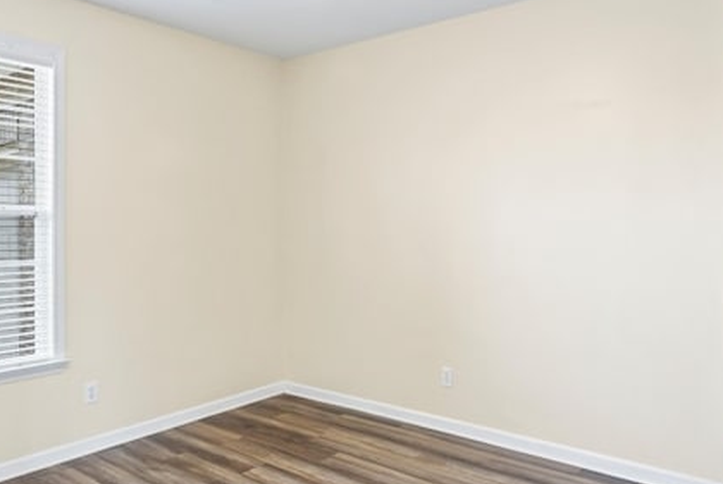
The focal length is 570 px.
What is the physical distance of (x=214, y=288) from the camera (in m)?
4.40

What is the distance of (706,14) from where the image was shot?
9.21 feet

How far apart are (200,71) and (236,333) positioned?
2008 mm

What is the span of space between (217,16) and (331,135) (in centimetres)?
121

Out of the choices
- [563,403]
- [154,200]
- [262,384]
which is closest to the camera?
[563,403]

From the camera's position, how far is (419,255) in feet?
13.2

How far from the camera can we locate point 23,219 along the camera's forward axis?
11.3 feet

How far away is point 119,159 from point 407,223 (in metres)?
1.97

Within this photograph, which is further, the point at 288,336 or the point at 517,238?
the point at 288,336

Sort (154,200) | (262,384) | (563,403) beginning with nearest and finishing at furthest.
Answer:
(563,403)
(154,200)
(262,384)

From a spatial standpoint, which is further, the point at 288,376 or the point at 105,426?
the point at 288,376

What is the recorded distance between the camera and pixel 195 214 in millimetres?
4250

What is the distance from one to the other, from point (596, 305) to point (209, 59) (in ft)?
10.5

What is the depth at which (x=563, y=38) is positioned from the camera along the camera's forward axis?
3.31 meters

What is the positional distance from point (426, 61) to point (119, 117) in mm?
2080

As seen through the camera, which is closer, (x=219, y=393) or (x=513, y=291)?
(x=513, y=291)

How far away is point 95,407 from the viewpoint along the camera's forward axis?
3730 mm

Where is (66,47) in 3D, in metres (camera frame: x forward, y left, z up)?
(3.53, 1.78, 1.18)

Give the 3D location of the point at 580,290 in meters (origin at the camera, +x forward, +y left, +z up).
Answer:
(3.30, -1.29, -0.28)

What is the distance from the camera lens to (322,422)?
4138 millimetres

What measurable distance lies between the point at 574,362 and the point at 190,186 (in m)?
2.86

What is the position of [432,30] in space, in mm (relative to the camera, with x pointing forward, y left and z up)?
(3892, -497, 1463)

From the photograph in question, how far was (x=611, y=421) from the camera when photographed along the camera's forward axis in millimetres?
3196
